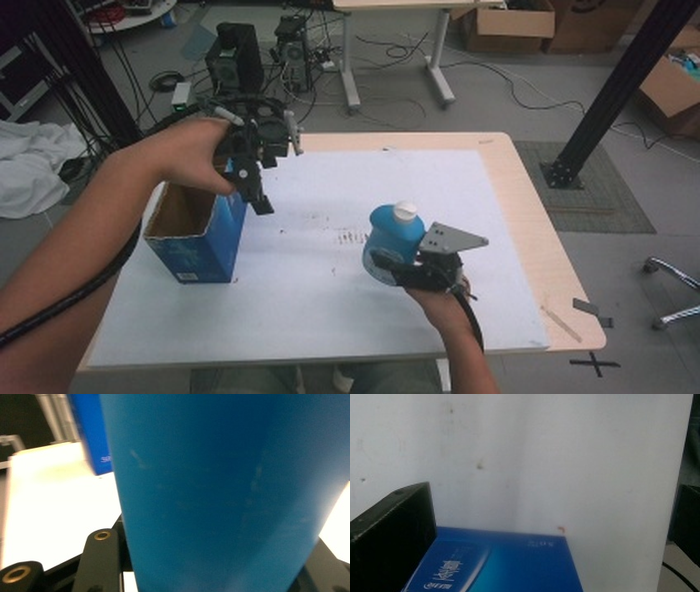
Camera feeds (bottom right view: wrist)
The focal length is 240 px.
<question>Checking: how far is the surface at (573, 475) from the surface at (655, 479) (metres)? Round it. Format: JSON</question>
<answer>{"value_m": 0.11}</answer>
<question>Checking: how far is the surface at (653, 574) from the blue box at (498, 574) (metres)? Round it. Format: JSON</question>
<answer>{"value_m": 0.24}</answer>
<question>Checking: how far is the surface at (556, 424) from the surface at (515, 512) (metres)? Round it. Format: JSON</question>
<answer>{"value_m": 0.13}</answer>
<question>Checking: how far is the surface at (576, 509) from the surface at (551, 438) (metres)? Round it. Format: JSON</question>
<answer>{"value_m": 0.10}</answer>
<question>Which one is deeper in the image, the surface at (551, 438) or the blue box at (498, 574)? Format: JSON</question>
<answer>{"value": "surface at (551, 438)"}</answer>
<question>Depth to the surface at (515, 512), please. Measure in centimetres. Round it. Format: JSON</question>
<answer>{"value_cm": 32}</answer>
